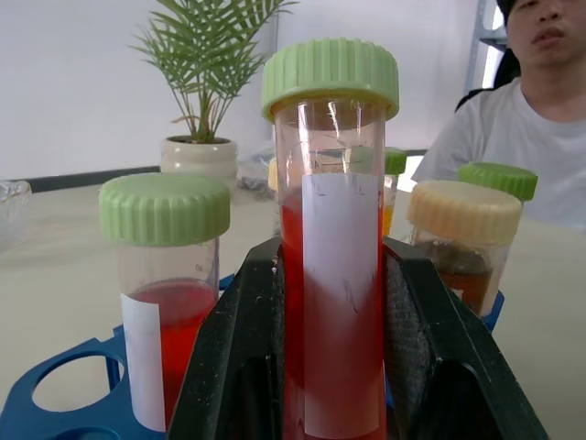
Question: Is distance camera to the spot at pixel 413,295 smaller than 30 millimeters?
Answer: no

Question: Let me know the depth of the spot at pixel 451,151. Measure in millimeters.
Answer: approximately 872 millimeters

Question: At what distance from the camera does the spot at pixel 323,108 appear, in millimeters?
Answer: approximately 80 millimeters

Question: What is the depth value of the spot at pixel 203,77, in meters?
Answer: approximately 0.42 meters

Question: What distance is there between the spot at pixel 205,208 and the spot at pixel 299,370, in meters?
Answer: approximately 0.05 meters

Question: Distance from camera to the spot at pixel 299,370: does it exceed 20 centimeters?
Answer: no

